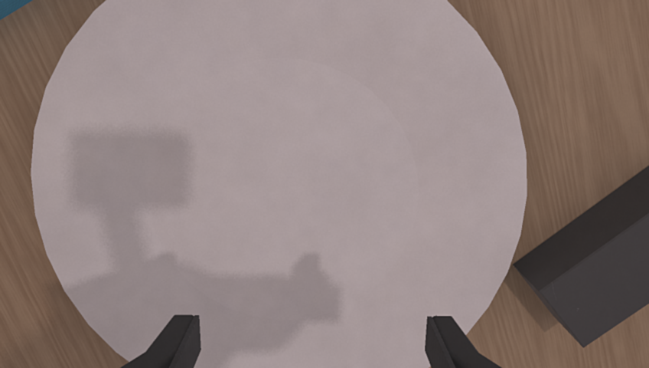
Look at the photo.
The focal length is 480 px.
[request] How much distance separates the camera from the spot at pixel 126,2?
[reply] I'd estimate 24 cm.
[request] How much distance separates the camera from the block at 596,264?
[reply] I'd estimate 25 cm.
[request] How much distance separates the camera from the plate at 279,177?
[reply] I'd estimate 27 cm.
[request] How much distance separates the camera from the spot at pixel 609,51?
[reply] I'd estimate 26 cm.
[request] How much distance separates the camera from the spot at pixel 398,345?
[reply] I'd estimate 29 cm.
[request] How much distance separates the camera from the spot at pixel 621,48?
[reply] I'd estimate 26 cm.
